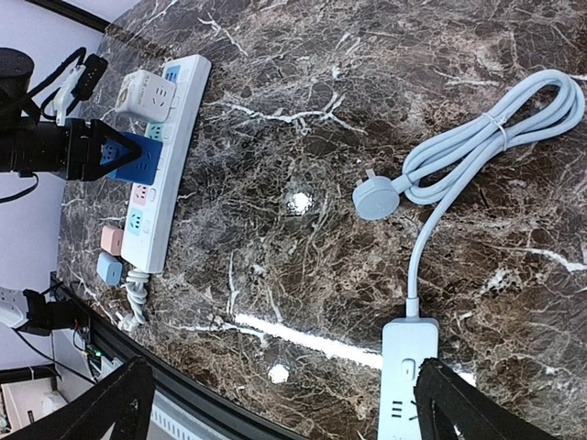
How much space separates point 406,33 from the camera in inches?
10.05

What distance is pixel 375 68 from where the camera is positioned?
0.272m

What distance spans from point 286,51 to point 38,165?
0.304 m

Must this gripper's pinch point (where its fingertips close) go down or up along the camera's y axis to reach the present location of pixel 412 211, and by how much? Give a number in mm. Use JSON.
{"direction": "up", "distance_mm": 60}

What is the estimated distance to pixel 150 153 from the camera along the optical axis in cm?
37.7

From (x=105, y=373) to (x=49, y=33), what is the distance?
866mm

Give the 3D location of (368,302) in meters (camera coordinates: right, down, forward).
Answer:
(0.072, 0.071, 0.260)

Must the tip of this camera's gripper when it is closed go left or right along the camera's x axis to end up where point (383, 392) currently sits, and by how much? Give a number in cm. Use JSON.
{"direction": "right", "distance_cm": 7.9}

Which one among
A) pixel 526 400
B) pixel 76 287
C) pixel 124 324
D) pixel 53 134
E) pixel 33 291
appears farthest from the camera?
pixel 76 287

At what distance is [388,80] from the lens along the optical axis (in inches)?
10.41

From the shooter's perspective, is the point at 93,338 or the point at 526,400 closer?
the point at 526,400

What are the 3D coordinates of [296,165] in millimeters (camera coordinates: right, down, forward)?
(12, -55, 310)

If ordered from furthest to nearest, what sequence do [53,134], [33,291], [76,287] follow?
[76,287], [33,291], [53,134]

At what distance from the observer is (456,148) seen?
0.682ft

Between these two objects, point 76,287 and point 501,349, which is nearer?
point 501,349

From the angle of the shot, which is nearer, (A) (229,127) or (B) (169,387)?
(A) (229,127)

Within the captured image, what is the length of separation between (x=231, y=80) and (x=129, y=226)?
0.804ft

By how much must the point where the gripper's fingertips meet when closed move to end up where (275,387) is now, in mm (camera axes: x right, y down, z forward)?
(-10, 124, 207)

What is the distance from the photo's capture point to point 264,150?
13.08 inches

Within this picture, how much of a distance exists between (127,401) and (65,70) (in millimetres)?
927

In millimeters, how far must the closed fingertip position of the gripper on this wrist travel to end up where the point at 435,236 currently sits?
191

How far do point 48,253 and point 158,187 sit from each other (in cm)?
58.5

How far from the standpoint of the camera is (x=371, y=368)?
9.89 inches

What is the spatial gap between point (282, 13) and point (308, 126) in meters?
0.172

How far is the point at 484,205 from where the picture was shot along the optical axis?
0.215 m

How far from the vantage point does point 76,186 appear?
0.616m

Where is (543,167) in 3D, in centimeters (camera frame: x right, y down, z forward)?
(20.6, -4.3, 18.9)
